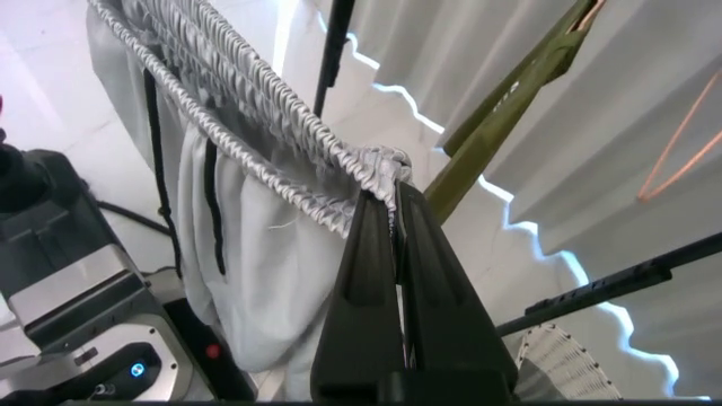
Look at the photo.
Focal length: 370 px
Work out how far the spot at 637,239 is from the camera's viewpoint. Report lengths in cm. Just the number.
114.5
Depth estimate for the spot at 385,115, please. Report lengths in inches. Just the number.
61.9
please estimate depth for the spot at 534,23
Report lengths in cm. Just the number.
108.2
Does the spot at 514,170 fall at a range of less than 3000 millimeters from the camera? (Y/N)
Y.
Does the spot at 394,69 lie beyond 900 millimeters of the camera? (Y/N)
Y.
